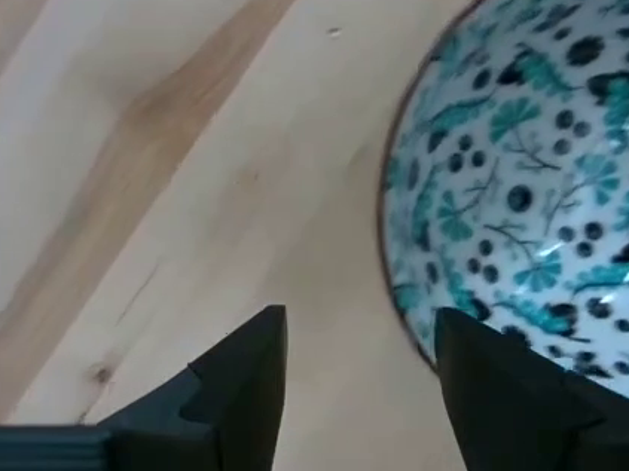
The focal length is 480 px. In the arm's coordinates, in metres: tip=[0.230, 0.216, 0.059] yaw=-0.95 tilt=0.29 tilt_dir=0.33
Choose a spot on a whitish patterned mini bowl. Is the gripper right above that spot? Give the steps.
Whitish patterned mini bowl: pixel (588, 216)
Where the gripper would land: (342, 292)
Gap right in the picture ≈ 0.082 m
Gap up in the picture ≈ 0.026 m
Picture right, in the arm's axes = (cos(yaw), sin(yaw)) = (cos(-0.95), sin(-0.95)) = (0.582, -0.813)
Picture up, in the arm's axes = (-sin(yaw), cos(yaw)) = (0.813, 0.582)
Move = gap right × picture right + gap up × picture up = 0.082 × (0.582, -0.813) + 0.026 × (0.813, 0.582) = (0.069, -0.052) m
Goal = tip + move = (0.230, 0.216) + (0.069, -0.052) = (0.299, 0.164) m
Length of the move = √(0.069² + (-0.052)²) = 0.086 m
Lined up (within 0.02 m)? 0.086 ≥ 0.02, so no
